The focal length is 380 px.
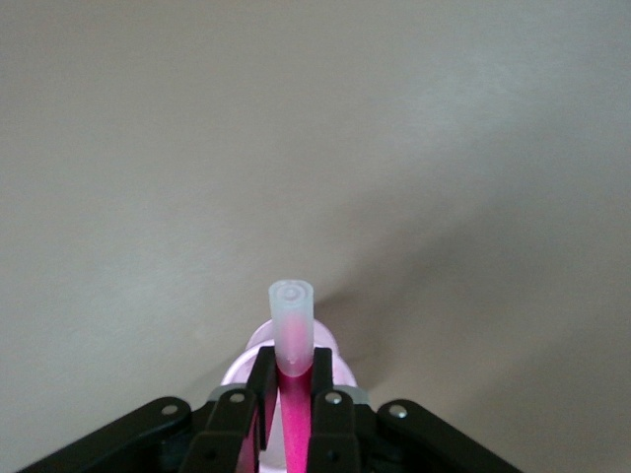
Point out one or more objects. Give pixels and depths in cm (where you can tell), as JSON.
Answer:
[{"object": "cup", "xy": [336, 364]}, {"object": "pink marker", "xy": [292, 341], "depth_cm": 14.2}]

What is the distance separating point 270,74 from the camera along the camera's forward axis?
1.110 feet

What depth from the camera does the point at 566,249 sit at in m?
0.349

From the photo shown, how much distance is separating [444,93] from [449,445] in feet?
1.056

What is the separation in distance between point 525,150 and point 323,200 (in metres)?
0.191

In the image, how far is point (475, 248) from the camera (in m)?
0.345

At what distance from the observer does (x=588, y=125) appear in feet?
1.152

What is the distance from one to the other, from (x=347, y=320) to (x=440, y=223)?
0.121 metres

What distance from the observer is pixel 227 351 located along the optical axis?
334mm

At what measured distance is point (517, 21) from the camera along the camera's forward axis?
0.349 metres

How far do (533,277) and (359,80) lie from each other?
23.9cm

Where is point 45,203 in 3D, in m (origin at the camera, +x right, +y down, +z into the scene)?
(-0.236, -0.032, 0.329)

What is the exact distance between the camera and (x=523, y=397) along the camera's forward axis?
0.345 metres

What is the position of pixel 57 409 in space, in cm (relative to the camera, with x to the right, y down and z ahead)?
(-22.5, 14.6, 32.7)

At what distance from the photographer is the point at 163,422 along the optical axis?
0.105 m
